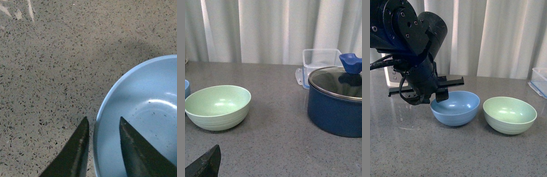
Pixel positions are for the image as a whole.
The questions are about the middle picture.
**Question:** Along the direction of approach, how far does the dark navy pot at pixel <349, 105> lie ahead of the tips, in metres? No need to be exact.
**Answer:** 0.19 metres.

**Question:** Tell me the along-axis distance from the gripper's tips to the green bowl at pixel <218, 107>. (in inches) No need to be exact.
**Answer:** 12 inches.

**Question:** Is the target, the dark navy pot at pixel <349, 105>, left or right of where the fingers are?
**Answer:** Right.

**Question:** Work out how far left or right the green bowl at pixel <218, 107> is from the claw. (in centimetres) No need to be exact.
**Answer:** Left by 15 centimetres.

